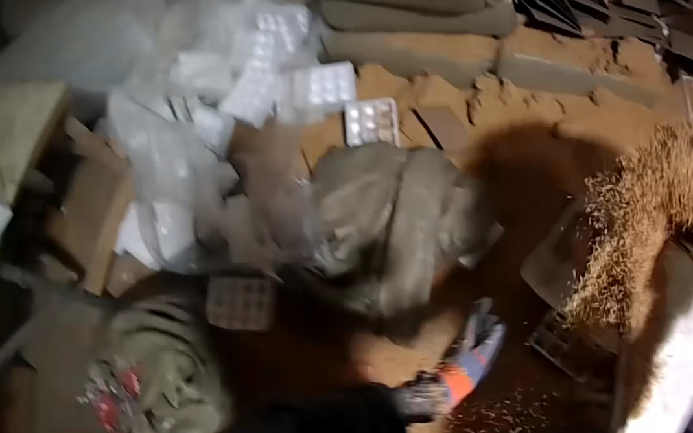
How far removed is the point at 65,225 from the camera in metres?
1.694

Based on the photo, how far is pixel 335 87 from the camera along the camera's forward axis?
1500 millimetres

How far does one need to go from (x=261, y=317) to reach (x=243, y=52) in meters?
1.118

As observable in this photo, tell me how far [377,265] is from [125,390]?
34.98 inches

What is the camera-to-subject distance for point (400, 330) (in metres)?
1.171

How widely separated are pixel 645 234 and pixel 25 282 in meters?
1.622

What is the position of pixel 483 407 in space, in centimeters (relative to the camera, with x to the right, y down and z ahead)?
(27.4, 38.5, 69.8)

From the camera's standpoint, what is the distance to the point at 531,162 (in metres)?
1.430

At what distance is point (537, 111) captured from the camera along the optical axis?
53.63 inches

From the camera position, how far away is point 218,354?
0.955 metres

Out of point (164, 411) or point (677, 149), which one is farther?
point (164, 411)

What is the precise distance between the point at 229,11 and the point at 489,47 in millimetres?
1134

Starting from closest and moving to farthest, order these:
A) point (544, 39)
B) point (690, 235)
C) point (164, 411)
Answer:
point (690, 235) → point (164, 411) → point (544, 39)

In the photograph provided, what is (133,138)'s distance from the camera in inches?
50.52

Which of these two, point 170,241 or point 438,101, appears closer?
point 170,241

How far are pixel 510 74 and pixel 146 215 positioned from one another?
147.0 cm

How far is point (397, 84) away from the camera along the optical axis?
1448mm

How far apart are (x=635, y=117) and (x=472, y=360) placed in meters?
1.343

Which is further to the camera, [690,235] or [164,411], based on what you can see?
[164,411]

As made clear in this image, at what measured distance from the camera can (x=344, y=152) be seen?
127.5 cm

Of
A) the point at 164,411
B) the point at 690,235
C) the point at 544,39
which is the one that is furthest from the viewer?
the point at 544,39

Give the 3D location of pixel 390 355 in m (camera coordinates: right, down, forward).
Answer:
(0.140, 0.444, 1.210)

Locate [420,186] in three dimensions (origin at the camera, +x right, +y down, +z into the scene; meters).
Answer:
(0.223, -0.088, 1.182)
